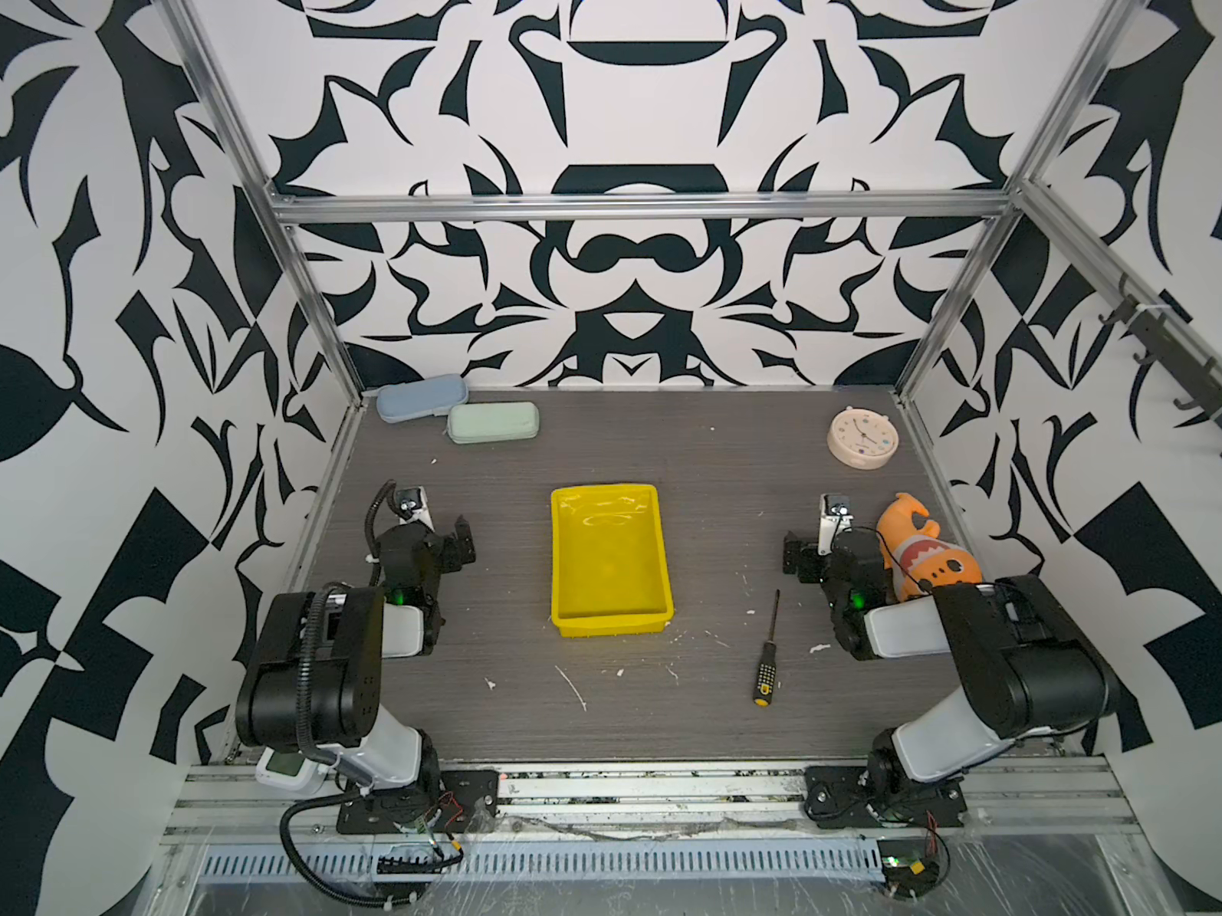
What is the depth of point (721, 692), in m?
0.85
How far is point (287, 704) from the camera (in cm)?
44.8
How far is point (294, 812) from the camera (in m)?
0.65
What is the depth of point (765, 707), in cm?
82.5
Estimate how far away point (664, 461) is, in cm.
112.0
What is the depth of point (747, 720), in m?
0.82
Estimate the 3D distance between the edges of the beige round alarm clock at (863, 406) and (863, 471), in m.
0.14
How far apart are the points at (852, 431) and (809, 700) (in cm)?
52.8
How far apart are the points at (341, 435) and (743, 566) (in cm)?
86.5
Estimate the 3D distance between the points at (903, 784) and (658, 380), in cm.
84.5
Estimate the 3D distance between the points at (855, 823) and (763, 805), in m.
0.11
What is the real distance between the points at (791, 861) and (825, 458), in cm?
66.9
